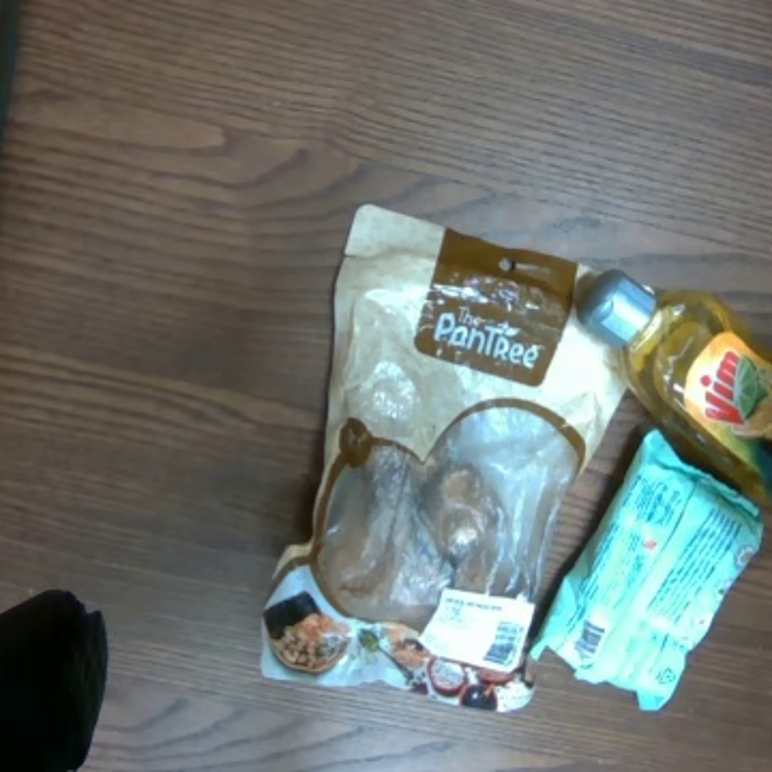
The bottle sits 26.0 centimeters from the gripper's fingertips.
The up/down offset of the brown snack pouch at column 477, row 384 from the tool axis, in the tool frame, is 7.3 centimeters down.
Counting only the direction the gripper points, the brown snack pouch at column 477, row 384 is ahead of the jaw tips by 23.0 centimeters.
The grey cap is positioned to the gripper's right.
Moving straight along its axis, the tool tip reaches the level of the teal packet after 19.8 centimeters.
